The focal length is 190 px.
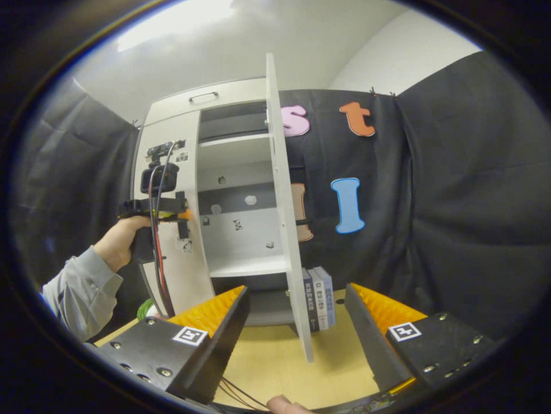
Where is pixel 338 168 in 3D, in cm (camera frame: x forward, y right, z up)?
(89.1, 31.9, 22.6)

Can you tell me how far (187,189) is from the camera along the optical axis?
1.615ft

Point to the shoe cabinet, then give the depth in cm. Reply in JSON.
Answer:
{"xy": [224, 189], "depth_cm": 83.2}

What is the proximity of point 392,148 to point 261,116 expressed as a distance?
751 millimetres

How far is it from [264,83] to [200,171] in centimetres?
53.0

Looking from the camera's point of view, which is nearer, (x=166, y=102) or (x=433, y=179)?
(x=166, y=102)

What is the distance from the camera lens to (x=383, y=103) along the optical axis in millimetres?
877

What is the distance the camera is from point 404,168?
2.802 ft

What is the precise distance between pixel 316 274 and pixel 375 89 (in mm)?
1585

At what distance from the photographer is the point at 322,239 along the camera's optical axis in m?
0.898

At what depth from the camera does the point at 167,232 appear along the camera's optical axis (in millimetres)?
478

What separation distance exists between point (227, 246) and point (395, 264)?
978mm

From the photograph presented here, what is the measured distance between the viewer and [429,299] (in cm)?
67.5

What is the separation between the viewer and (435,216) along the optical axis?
687 mm

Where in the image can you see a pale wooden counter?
(282, 368)

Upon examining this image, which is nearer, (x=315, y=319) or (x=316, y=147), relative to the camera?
(x=315, y=319)

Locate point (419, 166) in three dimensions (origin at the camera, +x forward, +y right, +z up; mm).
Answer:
(776, 792, 268)

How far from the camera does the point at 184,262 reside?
47.9cm
